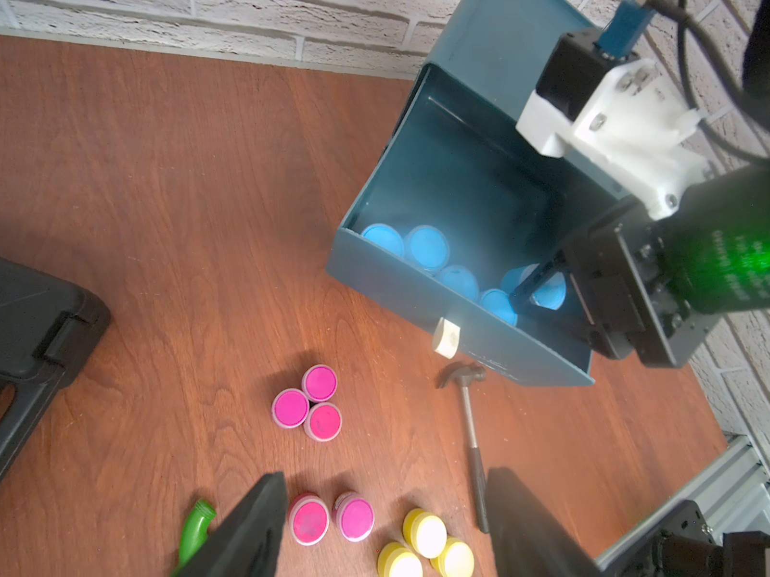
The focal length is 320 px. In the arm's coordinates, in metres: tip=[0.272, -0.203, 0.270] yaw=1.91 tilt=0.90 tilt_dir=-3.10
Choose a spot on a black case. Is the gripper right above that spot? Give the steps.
Black case: pixel (19, 325)
Where the gripper would land: (298, 448)
Error right in the picture ≈ -0.204 m
Error up in the picture ≈ 0.079 m
Picture right, in the arm's axes = (cos(yaw), sin(yaw)) = (cos(1.91), sin(1.91)) = (-0.333, 0.943)
Picture up, in the arm's axes = (-sin(yaw), cos(yaw)) = (-0.943, -0.333)
Move = error right × picture right + error up × picture up = -0.204 × (-0.333, 0.943) + 0.079 × (-0.943, -0.333) = (-0.007, -0.219) m
New position = tip + move = (0.272, -0.203) + (-0.007, -0.219) = (0.265, -0.422) m
Distance to move = √((-0.007)² + (-0.219)²) = 0.219 m
Lined up (within 0.02 m)? 0.219 ≥ 0.02, so no
